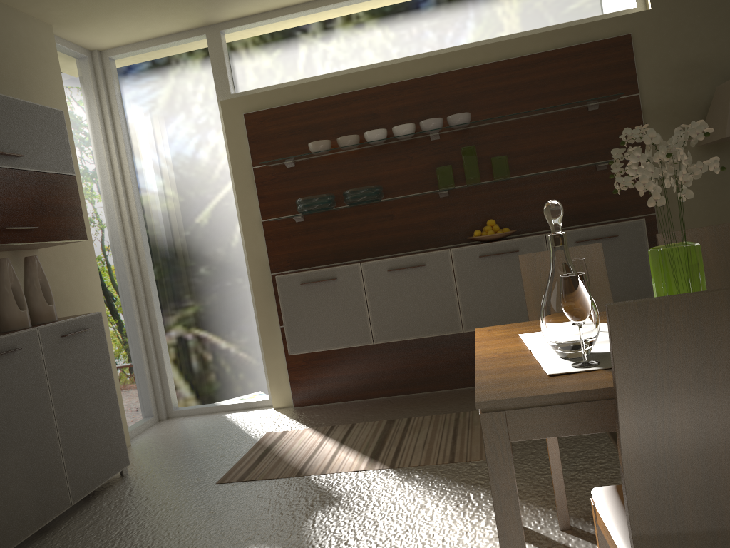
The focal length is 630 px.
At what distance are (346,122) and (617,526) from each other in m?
3.65

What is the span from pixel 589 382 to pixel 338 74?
3.75 m

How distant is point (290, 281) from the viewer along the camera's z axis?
4.41 m

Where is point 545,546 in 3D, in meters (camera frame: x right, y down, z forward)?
(0.65, 0.98, 2.28)

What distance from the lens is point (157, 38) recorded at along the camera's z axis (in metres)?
4.93

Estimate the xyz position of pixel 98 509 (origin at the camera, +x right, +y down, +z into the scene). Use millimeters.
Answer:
(-1427, 1259, 3387)

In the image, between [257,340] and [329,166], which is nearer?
[329,166]

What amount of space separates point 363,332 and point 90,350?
1.73 m

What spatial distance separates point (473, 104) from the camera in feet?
14.5

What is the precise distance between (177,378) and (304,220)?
1718 millimetres

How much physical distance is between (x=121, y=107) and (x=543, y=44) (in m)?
3.26

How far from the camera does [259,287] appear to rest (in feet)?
15.9

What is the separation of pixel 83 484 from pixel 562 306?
297 centimetres

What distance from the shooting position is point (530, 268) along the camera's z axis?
9.10 feet

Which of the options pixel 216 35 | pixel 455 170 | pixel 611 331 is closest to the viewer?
pixel 611 331

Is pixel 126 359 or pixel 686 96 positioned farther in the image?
pixel 126 359

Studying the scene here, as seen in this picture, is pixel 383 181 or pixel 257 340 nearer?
pixel 383 181

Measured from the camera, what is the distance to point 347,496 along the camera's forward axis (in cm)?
301

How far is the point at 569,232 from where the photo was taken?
13.3 ft

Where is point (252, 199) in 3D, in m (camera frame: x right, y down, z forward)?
(-0.85, -0.57, 4.80)

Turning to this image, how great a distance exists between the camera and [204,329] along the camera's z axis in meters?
5.09

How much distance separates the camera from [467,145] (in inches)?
176

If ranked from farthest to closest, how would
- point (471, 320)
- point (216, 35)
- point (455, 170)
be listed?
point (216, 35) > point (455, 170) > point (471, 320)
